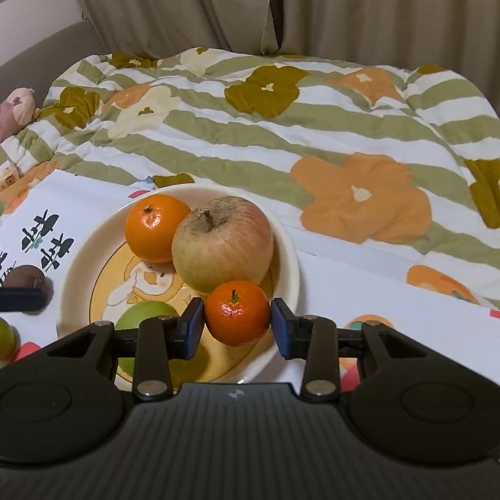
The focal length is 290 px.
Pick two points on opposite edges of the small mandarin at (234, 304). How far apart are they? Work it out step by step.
True size ≈ 3.1 cm
Edge pixels: (227, 282), (247, 343)
Size in pixels = √((247 − 227)² + (343 − 282)²) = 64 px
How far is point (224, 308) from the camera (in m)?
0.128
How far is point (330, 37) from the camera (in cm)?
87.0
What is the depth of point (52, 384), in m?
0.050
